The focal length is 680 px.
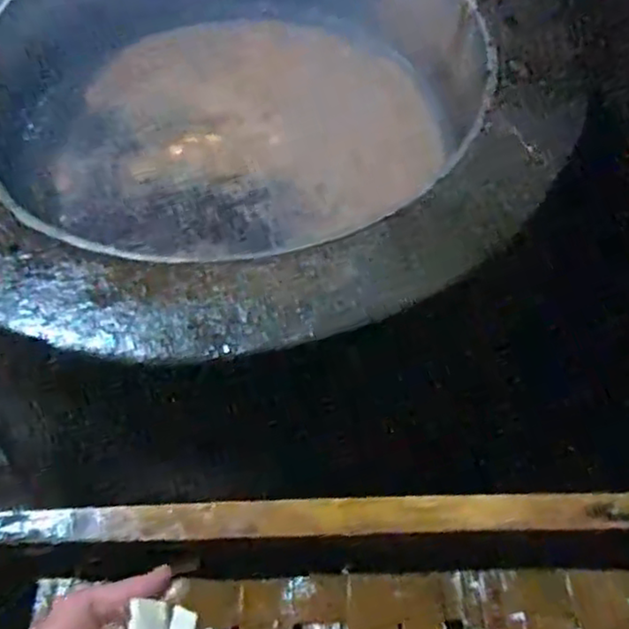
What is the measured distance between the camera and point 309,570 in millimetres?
549

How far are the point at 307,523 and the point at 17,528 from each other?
0.22 m

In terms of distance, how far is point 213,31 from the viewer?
137.8 centimetres

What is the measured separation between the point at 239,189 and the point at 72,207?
0.946 feet

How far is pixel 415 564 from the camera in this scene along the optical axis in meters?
0.55

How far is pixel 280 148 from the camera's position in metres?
1.21

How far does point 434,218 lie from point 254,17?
870 mm

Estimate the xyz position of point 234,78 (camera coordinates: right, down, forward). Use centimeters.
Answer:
(-15.4, -45.8, 129.4)

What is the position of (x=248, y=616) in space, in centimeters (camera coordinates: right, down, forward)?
(-5.0, 22.9, 53.8)

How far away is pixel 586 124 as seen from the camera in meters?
0.97

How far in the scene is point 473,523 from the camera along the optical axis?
1.703 feet

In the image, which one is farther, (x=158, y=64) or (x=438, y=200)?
(x=158, y=64)

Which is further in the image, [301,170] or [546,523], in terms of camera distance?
[301,170]

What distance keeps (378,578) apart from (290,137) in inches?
35.06

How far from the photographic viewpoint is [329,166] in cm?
120.4

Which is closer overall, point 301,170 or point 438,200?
point 438,200

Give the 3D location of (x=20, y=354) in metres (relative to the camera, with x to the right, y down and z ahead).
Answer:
(-0.361, 0.048, 0.844)

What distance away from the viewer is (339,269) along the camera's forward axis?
0.80 m

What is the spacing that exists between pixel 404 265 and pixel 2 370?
1.677ft

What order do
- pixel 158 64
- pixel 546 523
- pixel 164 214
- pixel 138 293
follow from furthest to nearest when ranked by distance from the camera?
pixel 158 64 > pixel 164 214 > pixel 138 293 > pixel 546 523

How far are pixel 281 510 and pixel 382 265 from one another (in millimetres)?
355

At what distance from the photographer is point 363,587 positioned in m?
0.54

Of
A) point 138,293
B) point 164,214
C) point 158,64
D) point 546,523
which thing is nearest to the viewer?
point 546,523
